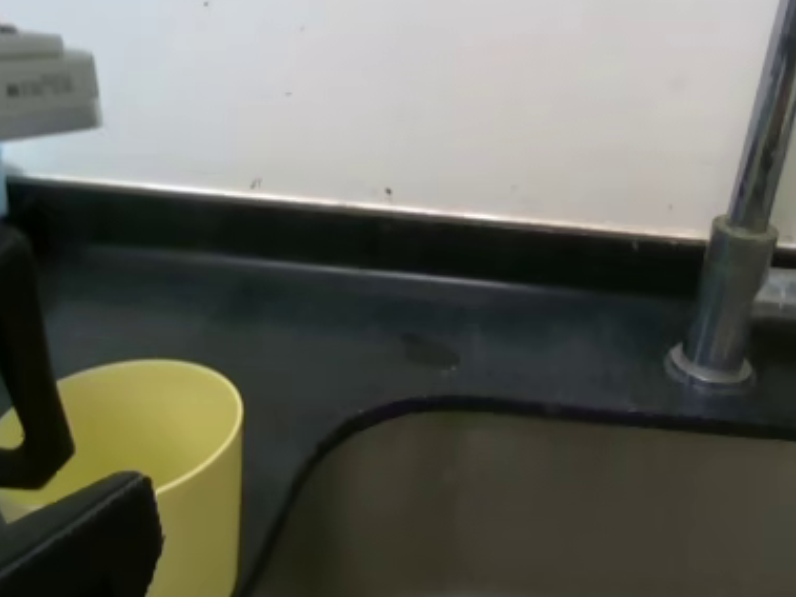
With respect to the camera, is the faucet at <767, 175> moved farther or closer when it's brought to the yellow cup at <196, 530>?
closer
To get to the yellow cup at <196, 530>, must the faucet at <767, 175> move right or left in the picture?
left
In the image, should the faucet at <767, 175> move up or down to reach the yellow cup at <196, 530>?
down
